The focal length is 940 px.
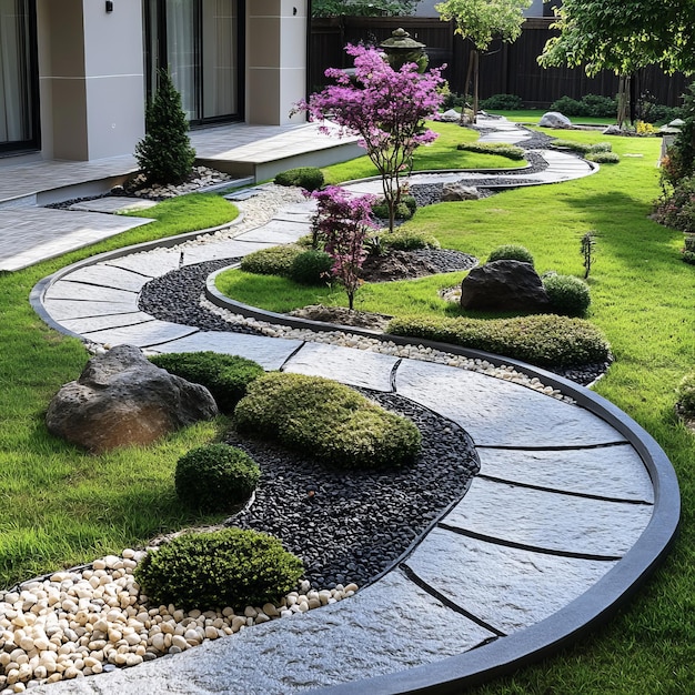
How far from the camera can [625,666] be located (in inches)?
124

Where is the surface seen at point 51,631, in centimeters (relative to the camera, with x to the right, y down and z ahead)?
(-103, 99, 329)

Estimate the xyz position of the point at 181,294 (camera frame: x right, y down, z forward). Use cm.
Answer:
(-139, -44, 790)

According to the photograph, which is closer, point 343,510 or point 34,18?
point 343,510

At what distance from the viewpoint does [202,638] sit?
10.8 feet

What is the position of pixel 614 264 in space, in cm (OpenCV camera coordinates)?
(260, -80, 915)

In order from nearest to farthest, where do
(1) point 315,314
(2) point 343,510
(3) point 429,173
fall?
(2) point 343,510 < (1) point 315,314 < (3) point 429,173

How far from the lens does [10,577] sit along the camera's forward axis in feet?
11.7

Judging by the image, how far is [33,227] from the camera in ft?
31.9

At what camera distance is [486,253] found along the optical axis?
9.50 metres

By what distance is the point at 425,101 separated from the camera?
30.7ft

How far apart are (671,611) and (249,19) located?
55.5ft

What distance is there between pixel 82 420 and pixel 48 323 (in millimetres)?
2186

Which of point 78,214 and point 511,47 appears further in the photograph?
point 511,47

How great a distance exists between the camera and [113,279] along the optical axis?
8258 mm

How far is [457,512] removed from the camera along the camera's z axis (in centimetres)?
423

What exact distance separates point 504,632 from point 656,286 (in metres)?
5.72

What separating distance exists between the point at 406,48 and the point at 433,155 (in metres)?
5.22

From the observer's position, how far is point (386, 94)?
930 cm

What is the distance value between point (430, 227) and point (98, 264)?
3988 mm

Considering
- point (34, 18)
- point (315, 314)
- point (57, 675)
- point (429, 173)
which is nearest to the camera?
point (57, 675)

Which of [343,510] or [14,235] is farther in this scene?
[14,235]

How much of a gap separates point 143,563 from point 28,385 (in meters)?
2.33
